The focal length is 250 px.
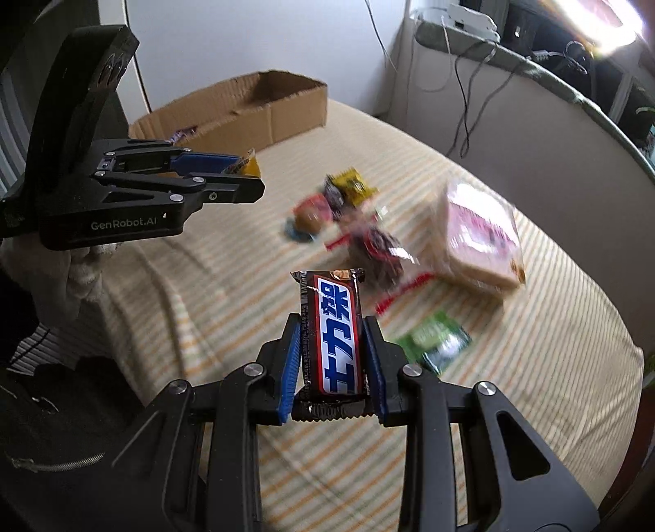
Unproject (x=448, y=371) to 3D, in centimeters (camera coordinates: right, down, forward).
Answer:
(8.6, 8.1, 15.2)

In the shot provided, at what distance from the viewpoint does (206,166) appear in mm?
164

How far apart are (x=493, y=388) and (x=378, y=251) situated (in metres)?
0.121

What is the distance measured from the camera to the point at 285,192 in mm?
244

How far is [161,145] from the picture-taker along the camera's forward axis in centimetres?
15.1

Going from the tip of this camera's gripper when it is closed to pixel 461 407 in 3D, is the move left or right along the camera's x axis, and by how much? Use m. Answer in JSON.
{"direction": "right", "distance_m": 0.040}

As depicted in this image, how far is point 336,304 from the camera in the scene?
112 millimetres

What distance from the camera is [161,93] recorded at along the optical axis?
0.837ft

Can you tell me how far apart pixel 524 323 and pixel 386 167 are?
0.223m

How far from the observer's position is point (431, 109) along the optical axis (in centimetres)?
53.8

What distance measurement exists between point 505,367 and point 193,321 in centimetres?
24.5

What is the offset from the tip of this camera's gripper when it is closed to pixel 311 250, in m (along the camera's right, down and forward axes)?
(-0.015, -0.043, 0.077)

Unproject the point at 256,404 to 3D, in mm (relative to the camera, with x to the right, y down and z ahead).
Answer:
(-21, 43, 64)

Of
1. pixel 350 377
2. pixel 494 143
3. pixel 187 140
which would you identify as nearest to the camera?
pixel 350 377

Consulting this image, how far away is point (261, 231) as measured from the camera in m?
0.213

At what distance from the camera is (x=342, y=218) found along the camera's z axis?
224 millimetres

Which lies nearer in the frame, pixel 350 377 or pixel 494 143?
pixel 350 377

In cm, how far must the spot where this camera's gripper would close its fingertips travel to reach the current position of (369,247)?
6.8

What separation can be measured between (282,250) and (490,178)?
57.2 cm

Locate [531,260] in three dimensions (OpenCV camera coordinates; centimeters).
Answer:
(22.0, 0.2, 20.8)

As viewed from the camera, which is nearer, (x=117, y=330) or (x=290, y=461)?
(x=290, y=461)

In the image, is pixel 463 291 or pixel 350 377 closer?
pixel 350 377

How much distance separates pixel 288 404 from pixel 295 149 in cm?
28.4

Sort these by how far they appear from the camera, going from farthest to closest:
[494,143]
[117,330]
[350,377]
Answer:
[494,143] > [117,330] > [350,377]

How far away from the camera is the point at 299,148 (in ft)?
0.953

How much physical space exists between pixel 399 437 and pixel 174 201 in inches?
7.21

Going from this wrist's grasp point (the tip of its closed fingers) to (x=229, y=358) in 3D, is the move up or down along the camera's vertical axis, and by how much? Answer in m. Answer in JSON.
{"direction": "down", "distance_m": 0.032}
